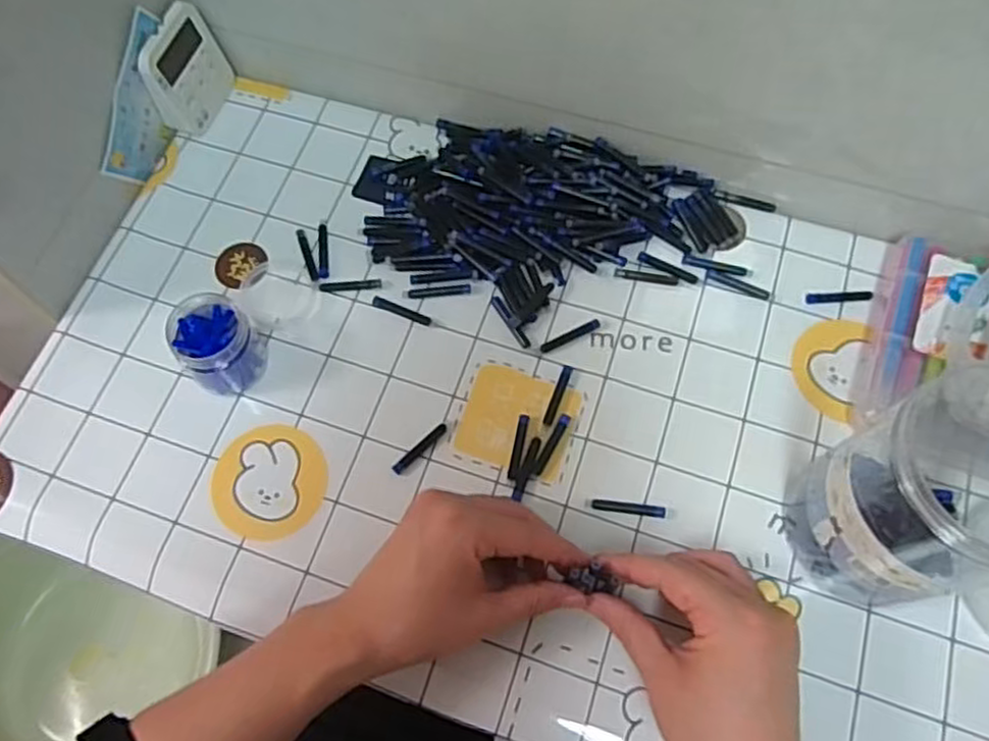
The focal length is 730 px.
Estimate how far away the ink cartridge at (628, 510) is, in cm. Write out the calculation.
Endpoints: (590, 506), (666, 512)
Actual size ≈ 5.0 cm
Apparent size = √((666 - 590)² + (512 - 506)²) = 76 px
Distance = focal length × actual size / apparent size = 730 × 5.0 / 76 = 48.0 cm
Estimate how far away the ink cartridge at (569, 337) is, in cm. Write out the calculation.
Endpoints: (538, 351), (599, 323)
Actual size ≈ 4.8 cm
Apparent size = √((599 - 538)² + (351 - 323)²) = 67 px
Distance = focal length × actual size / apparent size = 730 × 4.8 / 67 = 52.3 cm
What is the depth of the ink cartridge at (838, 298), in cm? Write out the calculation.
Endpoints: (804, 300), (873, 296)
Actual size ≈ 5.0 cm
Apparent size = √((873 - 804)² + (300 - 296)²) = 69 px
Distance = focal length × actual size / apparent size = 730 × 5.0 / 69 = 52.9 cm
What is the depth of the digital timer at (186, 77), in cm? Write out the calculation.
Endpoints: (157, 25), (212, 121)
Actual size ≈ 8.8 cm
Apparent size = √((212 - 157)² + (121 - 25)²) = 111 px
Distance = focal length × actual size / apparent size = 730 × 8.8 / 111 = 57.9 cm
